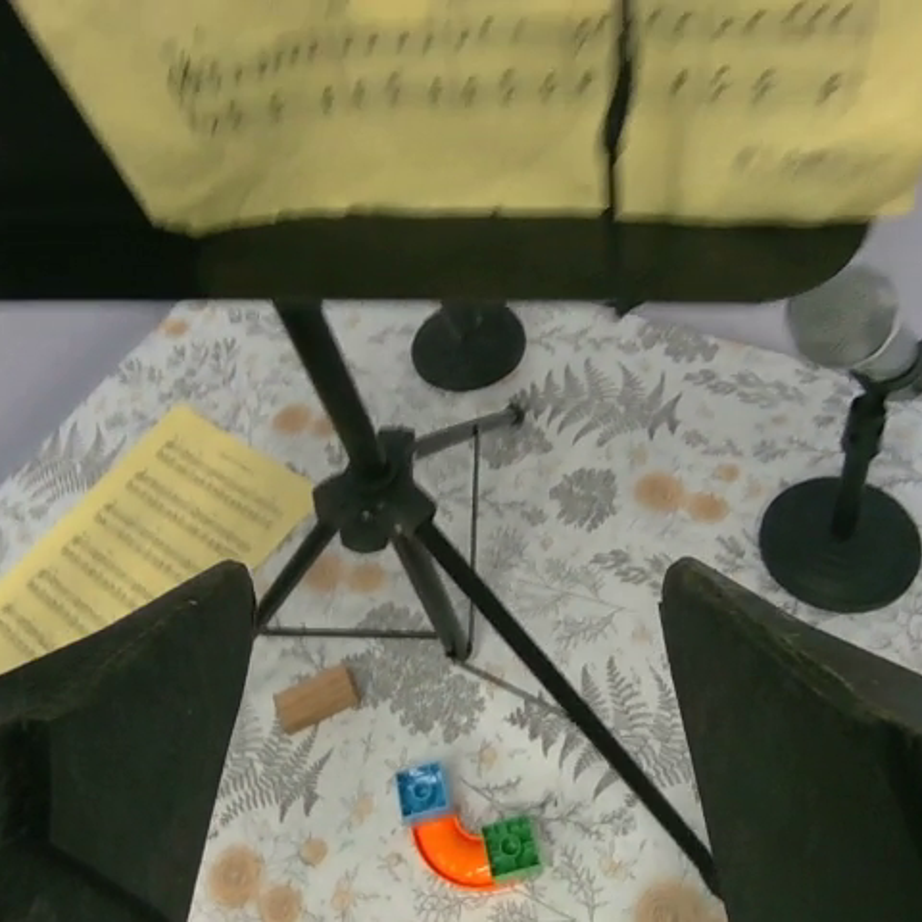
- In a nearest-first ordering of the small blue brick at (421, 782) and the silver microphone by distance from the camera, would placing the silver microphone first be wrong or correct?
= correct
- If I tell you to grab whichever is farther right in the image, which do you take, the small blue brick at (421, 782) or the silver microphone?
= the silver microphone
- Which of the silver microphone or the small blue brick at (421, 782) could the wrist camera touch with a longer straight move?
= the small blue brick
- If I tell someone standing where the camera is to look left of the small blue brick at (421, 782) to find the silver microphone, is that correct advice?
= no
